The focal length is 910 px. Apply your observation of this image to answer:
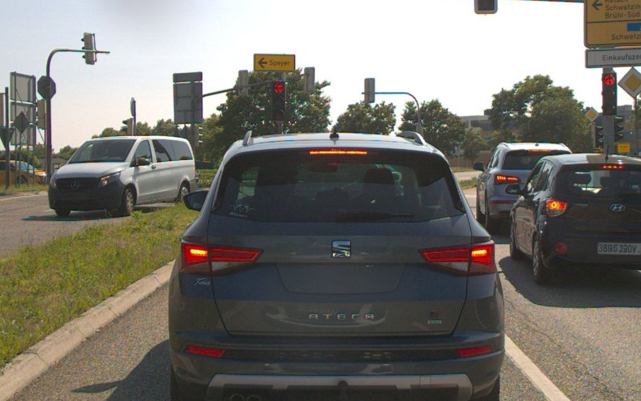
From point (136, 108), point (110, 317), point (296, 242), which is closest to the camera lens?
point (296, 242)

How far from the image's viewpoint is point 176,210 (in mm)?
19367

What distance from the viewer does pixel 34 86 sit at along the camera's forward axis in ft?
117

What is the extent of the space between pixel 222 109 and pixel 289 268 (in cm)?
6589

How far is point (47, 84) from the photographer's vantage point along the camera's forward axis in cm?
3667

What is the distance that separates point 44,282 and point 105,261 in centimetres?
140

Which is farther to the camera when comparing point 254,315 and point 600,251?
point 600,251

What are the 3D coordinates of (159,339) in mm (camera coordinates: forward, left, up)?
(7354, 1294, -1061)

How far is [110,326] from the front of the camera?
7.88 metres

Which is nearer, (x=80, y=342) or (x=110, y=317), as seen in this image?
(x=80, y=342)

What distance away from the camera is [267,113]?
67006mm

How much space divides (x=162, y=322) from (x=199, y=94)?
44911mm

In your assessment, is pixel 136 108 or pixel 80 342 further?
pixel 136 108

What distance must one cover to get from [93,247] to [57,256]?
4.58 ft

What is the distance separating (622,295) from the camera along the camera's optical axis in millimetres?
9851

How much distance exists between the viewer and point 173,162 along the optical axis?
23654mm

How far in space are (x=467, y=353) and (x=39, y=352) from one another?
346cm

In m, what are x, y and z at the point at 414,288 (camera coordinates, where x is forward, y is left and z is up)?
(4.39, -0.45, -0.40)

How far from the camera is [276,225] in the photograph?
447 cm

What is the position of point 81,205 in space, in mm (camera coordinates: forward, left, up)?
(21277, 5608, -99)

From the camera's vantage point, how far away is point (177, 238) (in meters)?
13.7

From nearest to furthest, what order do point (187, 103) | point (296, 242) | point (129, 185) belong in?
1. point (296, 242)
2. point (129, 185)
3. point (187, 103)

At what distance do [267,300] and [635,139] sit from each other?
69.4 m
